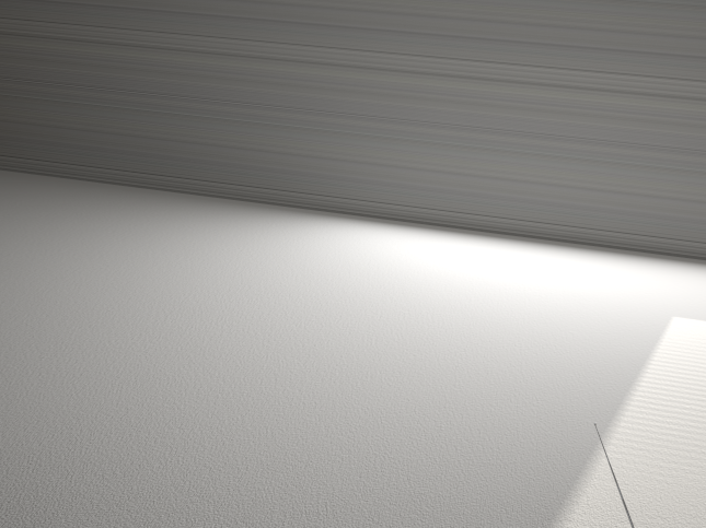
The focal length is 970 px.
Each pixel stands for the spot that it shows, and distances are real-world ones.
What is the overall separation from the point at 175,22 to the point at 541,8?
2100mm

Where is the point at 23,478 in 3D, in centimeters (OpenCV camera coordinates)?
(-88, 57, 260)

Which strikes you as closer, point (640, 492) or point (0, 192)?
point (640, 492)

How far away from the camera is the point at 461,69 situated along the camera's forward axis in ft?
17.5

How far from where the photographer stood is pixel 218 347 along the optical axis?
3.58m

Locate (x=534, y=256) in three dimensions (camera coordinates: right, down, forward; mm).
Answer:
(950, -45, 5151)

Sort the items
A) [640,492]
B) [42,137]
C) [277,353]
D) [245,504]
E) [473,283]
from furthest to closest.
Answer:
[42,137] > [473,283] > [277,353] > [640,492] > [245,504]

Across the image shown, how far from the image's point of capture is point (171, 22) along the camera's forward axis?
557cm

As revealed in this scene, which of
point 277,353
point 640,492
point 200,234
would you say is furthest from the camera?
point 200,234

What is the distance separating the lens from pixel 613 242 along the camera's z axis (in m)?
5.43

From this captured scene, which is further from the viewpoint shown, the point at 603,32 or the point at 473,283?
the point at 603,32

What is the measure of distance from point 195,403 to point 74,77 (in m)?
3.32

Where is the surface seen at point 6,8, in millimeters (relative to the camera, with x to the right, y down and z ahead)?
(-2134, -1568, 5734)

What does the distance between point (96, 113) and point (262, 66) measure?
1.10 meters

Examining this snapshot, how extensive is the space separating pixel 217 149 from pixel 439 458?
324cm

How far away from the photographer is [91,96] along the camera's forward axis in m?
5.79

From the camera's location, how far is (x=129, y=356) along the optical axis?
11.2ft

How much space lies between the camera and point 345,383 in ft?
11.1

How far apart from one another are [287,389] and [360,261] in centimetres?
158

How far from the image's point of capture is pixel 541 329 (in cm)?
408

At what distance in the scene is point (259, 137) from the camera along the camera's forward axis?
18.5ft

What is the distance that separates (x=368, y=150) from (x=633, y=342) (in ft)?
6.84

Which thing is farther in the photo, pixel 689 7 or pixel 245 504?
pixel 689 7
